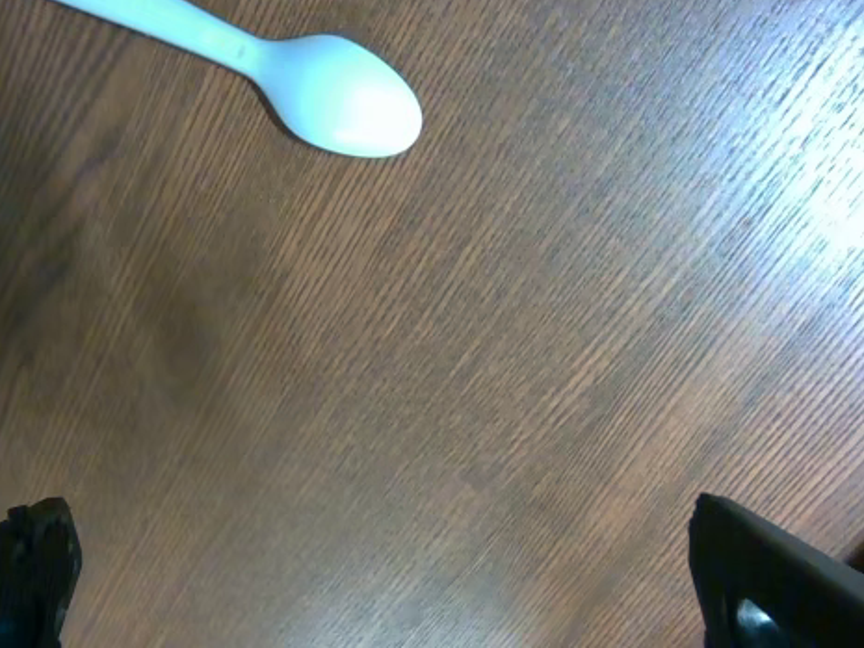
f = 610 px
The pale blue utensil handle at (201,32): still ahead of the fingertips after they advance 20 centimetres in the direction they face?
nope
Move the jaws to point at the white spoon at (339,93): how far each way? Report lengths in cm. Roughly is fine.
left by 1 centimetre, up by 5 centimetres
Looking at this frame, should the TCP go left to align with the pale blue utensil handle at (201,32)?
yep
If the gripper moves 20 centimetres in the direction it points, is it still short of the white spoon at (339,93), or not?
nope
in my own camera frame should I move up or down so I'm pointing straight at the pale blue utensil handle at (201,32)
up
